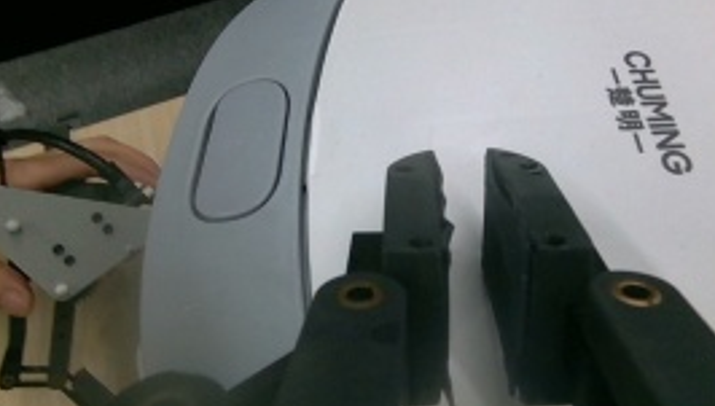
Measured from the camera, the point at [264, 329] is 11.6 cm away.
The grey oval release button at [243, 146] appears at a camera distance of 14.1 cm.
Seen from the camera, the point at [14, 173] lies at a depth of 33.2 cm.
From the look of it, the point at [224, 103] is 15.2 cm from the camera.
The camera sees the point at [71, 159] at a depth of 33.9 cm.
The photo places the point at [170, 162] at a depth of 14.7 cm.
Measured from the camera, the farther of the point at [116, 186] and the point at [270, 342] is the point at [116, 186].
